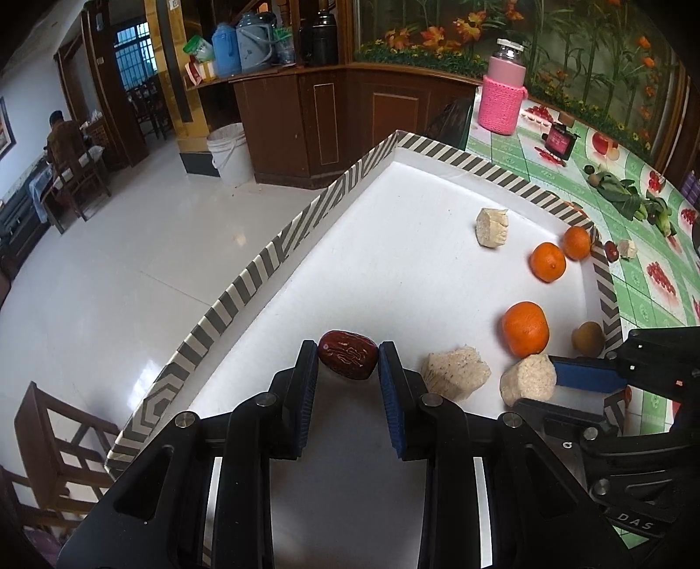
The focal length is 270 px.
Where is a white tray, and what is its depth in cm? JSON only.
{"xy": [394, 263], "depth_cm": 17.4}
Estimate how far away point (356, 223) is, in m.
0.19
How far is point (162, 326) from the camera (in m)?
1.01
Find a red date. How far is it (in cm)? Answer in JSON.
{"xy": [348, 355], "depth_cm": 11.4}
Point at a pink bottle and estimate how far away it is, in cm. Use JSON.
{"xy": [503, 94], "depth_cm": 31.2}
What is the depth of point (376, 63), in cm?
97.1
